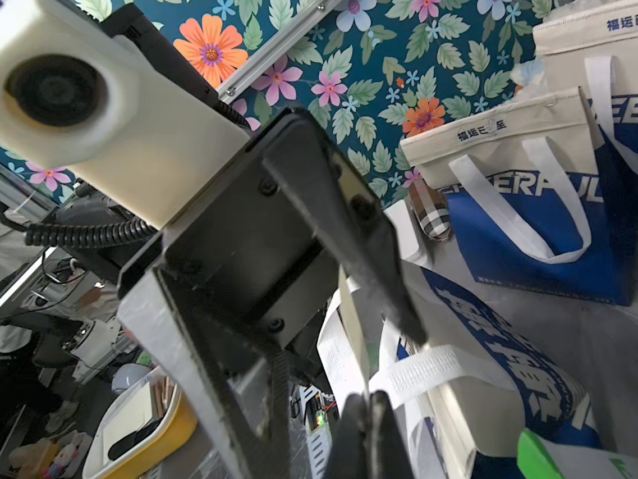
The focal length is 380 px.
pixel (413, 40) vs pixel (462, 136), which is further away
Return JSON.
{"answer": "pixel (413, 40)"}
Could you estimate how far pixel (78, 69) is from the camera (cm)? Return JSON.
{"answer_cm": 11.1}
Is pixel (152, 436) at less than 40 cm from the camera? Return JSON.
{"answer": false}
